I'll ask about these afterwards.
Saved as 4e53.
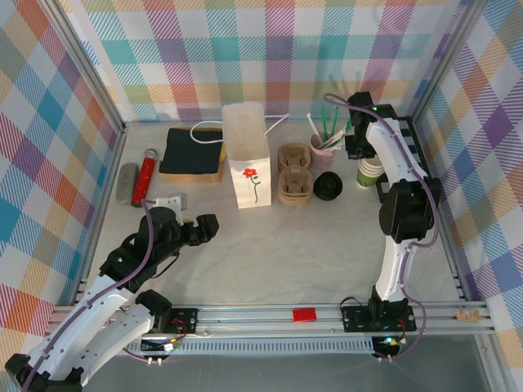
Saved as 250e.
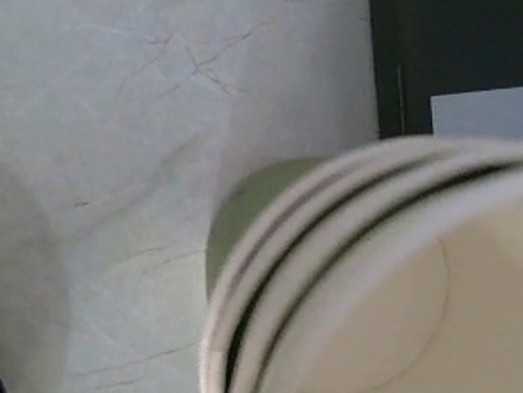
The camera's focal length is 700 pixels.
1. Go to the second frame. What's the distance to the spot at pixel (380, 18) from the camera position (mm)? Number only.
236
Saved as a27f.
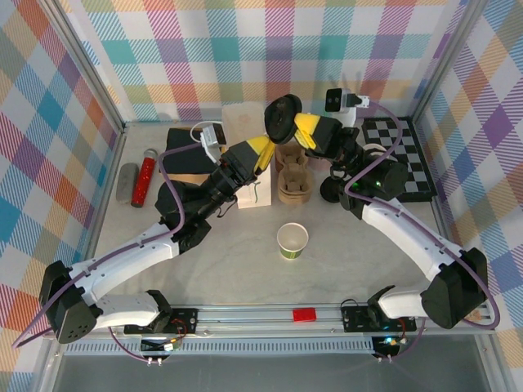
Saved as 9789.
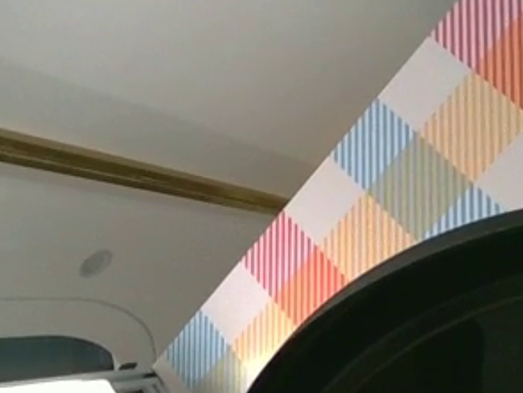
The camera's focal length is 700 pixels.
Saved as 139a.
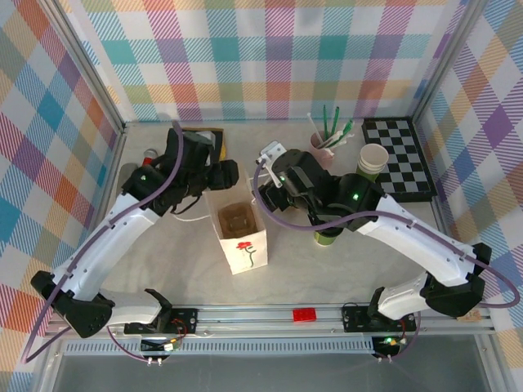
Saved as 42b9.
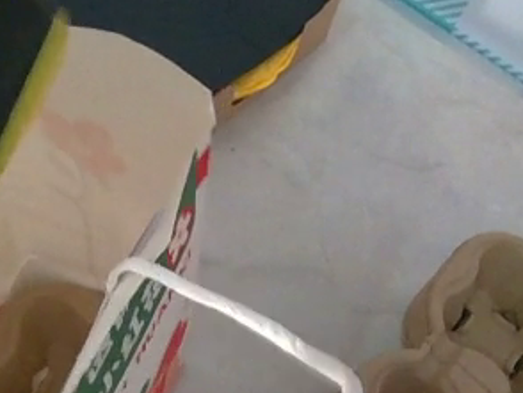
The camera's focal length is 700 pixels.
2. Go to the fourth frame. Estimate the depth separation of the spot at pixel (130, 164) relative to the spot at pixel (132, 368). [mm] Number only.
1629
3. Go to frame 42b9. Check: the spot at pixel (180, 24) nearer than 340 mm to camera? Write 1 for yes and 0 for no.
0
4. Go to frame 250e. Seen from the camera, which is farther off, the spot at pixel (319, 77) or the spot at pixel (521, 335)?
spot at pixel (319, 77)
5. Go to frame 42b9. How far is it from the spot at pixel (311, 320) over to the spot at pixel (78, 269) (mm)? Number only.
165
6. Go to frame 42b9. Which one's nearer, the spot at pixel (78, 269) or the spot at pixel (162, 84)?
spot at pixel (162, 84)
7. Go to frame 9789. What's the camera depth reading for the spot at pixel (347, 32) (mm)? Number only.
2871
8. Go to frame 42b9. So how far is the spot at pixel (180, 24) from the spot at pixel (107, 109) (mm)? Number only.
281
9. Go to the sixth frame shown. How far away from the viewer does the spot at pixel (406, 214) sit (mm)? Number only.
544
